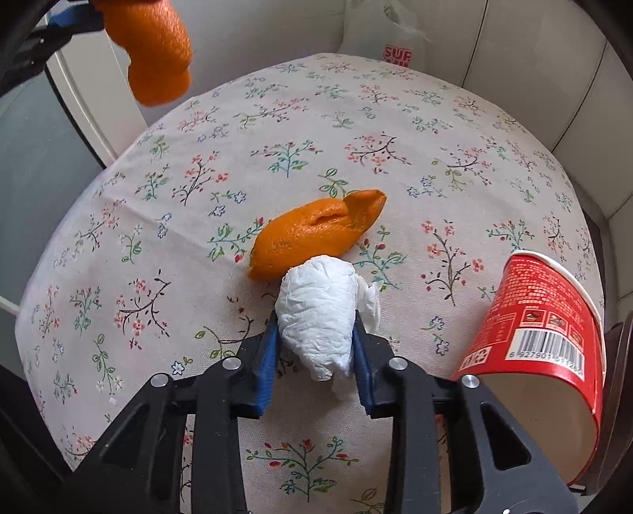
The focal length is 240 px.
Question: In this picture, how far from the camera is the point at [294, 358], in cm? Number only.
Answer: 12.1

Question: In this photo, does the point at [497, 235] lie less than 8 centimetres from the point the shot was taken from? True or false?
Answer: false

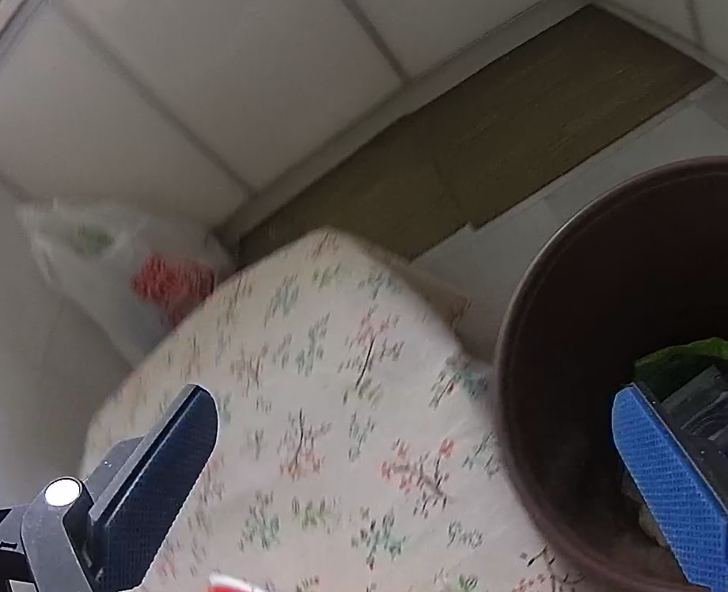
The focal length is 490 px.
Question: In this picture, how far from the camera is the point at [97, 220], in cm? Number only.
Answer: 86.1

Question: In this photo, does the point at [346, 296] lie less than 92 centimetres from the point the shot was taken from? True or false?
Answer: true

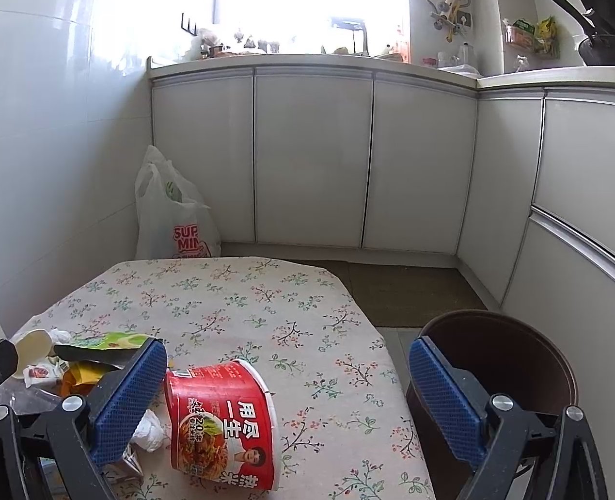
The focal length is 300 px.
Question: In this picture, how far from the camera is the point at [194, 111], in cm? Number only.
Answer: 92.1

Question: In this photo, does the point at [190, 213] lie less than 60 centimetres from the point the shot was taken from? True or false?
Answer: false

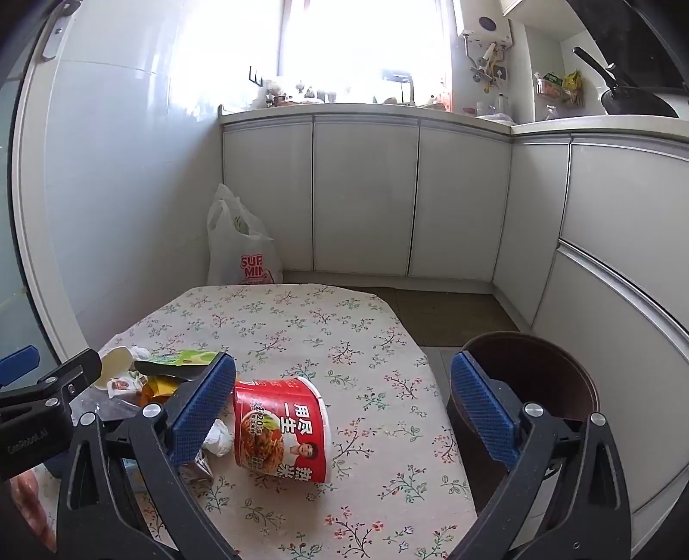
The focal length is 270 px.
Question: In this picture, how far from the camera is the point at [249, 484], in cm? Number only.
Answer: 19.9

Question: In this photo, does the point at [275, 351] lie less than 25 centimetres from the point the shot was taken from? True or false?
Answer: false

